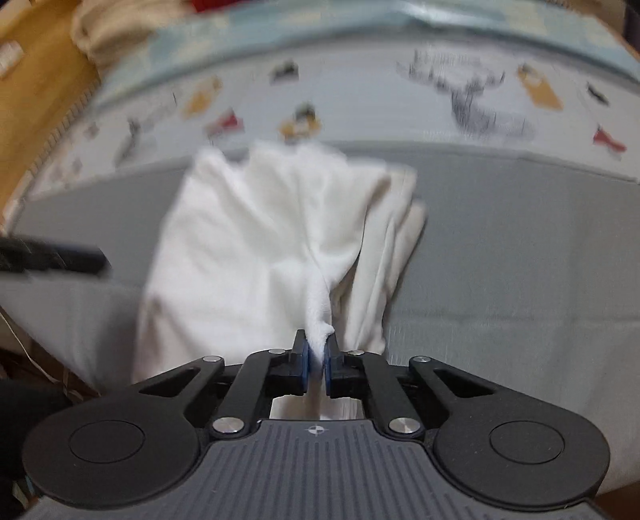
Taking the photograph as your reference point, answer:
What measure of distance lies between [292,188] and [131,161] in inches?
16.93

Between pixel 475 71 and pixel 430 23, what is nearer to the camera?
pixel 475 71

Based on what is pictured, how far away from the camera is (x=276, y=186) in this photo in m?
0.23

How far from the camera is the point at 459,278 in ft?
0.80

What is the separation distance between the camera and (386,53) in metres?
0.43

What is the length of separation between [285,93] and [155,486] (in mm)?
511

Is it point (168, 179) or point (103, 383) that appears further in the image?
point (168, 179)

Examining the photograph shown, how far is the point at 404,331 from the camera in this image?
237 millimetres

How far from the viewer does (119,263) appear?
354 mm

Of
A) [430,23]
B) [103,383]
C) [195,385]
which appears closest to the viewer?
[195,385]

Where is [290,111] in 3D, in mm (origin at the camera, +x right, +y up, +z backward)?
(-38, 234, -403)

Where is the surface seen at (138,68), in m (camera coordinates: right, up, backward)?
(-0.585, 0.661, -0.698)

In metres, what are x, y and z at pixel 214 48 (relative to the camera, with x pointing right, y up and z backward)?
(-0.259, 0.563, -0.585)

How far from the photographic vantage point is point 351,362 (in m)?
0.10

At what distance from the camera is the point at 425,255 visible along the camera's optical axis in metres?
0.26

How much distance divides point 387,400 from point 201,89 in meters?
0.66

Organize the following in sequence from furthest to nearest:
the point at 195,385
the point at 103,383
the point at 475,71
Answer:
the point at 475,71, the point at 103,383, the point at 195,385

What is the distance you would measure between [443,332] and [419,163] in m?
0.19

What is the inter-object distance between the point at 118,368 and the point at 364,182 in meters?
0.33

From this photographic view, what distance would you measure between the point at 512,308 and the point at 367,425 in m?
0.23

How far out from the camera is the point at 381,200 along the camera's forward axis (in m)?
0.22

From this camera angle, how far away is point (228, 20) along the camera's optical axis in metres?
0.62
